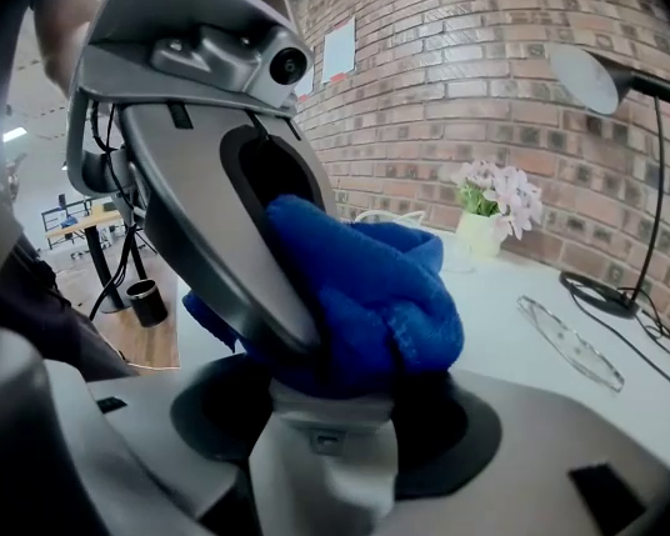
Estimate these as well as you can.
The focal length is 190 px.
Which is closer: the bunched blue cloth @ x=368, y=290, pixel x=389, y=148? the bunched blue cloth @ x=368, y=290
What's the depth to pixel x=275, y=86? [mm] about 77 millimeters
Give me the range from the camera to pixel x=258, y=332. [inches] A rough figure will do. about 3 inches
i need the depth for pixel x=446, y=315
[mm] about 61 millimeters
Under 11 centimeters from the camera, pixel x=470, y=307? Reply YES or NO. NO
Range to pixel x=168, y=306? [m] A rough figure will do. about 1.19 meters
